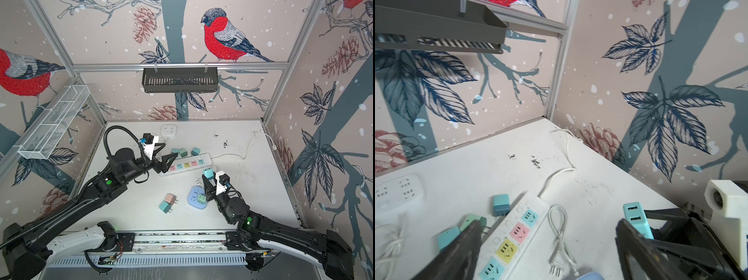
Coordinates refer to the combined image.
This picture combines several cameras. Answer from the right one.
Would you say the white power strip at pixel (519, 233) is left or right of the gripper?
left
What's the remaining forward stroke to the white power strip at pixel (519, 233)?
0.17 m
